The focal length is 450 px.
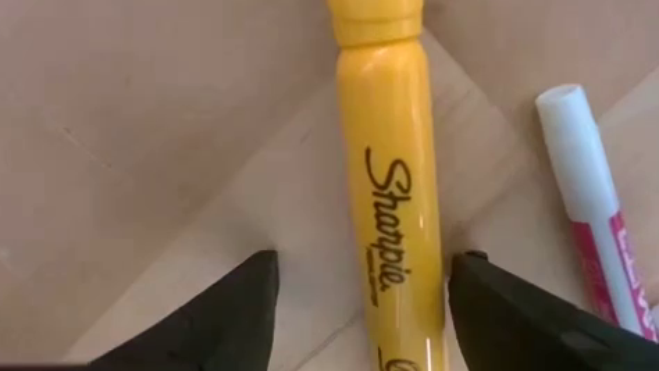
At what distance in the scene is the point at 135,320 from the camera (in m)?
0.10

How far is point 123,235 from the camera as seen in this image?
0.10 metres

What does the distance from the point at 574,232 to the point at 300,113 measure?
0.215ft

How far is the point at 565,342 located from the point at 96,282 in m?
0.09

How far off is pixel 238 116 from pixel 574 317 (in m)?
0.07

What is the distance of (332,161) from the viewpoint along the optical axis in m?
0.09

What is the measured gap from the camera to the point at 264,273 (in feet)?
0.30

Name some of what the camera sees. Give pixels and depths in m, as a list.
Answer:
- orange-yellow marker (395, 214): 0.085 m
- pink-and-white marker (597, 214): 0.096 m

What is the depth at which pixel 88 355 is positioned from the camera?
0.10 meters

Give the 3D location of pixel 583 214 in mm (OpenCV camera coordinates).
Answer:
(54, 6, 97)

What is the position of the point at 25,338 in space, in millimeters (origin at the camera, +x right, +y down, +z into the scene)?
(-73, 37, 104)

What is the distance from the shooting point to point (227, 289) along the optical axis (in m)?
0.08

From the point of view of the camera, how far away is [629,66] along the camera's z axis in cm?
9.0

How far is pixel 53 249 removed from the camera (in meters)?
0.10

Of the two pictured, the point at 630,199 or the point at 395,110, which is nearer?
the point at 395,110
